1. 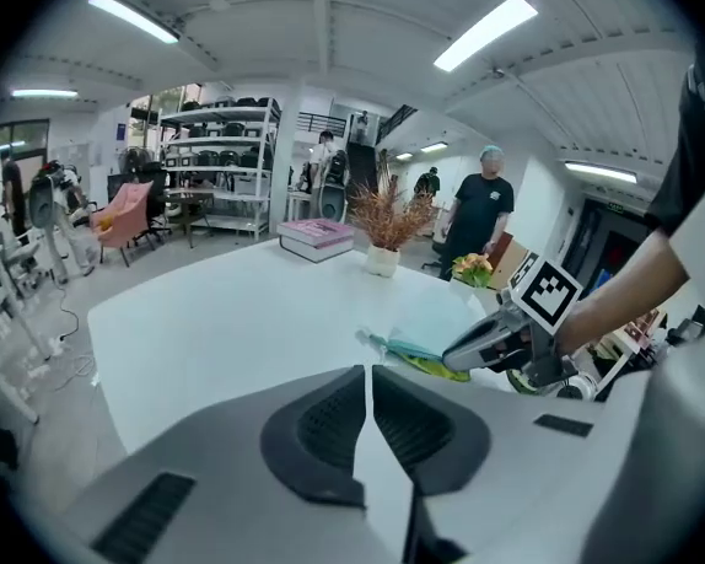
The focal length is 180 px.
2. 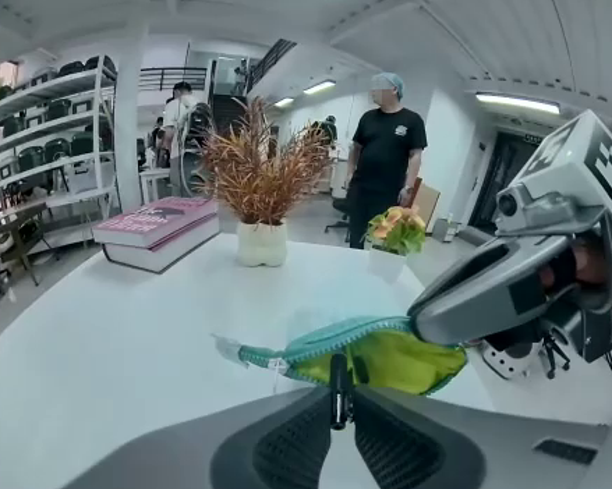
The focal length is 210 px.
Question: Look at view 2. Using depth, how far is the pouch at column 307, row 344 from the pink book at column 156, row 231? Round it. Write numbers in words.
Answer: thirty-four centimetres

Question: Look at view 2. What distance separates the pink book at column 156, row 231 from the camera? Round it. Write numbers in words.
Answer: thirty-three centimetres

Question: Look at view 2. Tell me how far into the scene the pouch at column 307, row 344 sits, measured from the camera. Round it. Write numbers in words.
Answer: twelve centimetres

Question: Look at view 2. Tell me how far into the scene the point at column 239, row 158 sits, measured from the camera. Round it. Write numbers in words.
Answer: twenty-nine centimetres

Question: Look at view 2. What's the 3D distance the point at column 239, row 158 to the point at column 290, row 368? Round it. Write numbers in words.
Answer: twenty-eight centimetres

